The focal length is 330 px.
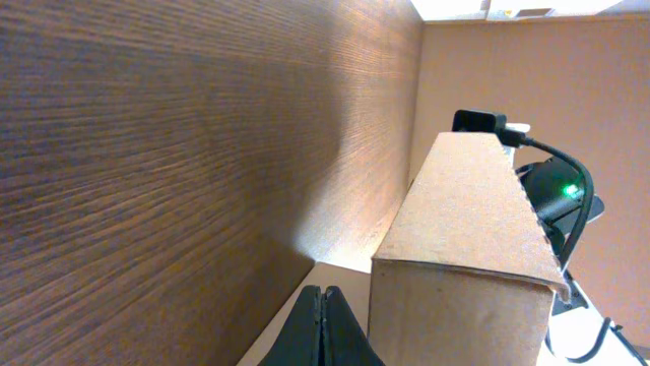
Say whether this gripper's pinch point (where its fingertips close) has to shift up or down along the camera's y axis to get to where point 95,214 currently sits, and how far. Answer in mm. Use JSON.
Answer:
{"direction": "up", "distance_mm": 23}

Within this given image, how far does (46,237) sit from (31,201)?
1.2cm

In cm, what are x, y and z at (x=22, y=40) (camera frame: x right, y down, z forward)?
(-8.4, -4.0, 9.0)

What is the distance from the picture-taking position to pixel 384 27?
458 mm

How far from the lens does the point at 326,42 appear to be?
279 mm

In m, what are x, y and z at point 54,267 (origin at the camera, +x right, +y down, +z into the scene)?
(-0.087, 0.027, 0.104)

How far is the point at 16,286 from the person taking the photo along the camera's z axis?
0.096m

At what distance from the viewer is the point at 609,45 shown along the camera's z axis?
713mm

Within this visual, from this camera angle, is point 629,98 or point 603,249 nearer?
point 629,98

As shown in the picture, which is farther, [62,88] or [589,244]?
[589,244]

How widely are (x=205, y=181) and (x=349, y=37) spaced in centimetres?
23.8

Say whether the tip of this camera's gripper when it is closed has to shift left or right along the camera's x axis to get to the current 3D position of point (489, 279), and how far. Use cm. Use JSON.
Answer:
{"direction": "right", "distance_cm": 4.5}

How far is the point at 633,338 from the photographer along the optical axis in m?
0.850

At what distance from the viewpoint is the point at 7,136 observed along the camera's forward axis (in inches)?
3.53

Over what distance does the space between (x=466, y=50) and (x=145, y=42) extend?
853 millimetres

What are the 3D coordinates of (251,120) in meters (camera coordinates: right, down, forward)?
(-0.044, -0.037, 0.194)

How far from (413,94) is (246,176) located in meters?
0.684

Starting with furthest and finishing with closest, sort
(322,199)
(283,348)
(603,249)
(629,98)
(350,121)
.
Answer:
(603,249) → (629,98) → (350,121) → (322,199) → (283,348)

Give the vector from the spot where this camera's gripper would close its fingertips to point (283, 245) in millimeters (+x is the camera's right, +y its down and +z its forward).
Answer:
(-32, 14, 159)

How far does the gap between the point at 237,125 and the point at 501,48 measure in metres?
0.818

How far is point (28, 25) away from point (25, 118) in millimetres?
25

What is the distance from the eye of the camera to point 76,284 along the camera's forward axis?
0.111m

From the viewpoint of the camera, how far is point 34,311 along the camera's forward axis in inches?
3.97

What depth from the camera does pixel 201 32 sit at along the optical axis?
0.489ft

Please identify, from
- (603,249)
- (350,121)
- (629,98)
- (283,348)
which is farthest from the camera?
(603,249)

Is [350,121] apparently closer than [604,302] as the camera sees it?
Yes

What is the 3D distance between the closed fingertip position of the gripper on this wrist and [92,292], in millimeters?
86
